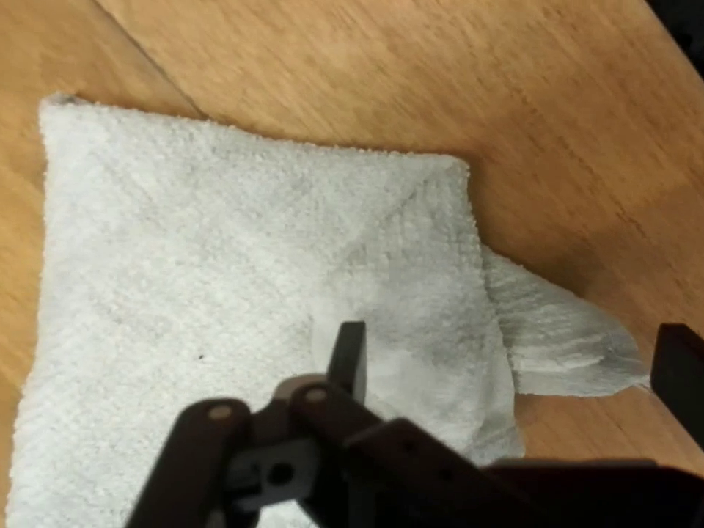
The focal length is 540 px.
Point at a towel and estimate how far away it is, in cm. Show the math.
Location: (189, 265)
Edge pixels: (38, 312), (642, 363)
Size in the image = √((642 − 38)² + (363 − 312)²) = 606 px
True size ≈ 22.8 cm
Depth = focal length × true size ÷ size in the image = 540 × 22.8 ÷ 606 = 20.3 cm
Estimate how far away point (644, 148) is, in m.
0.199
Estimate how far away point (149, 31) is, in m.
0.198
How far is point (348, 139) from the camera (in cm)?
20.5
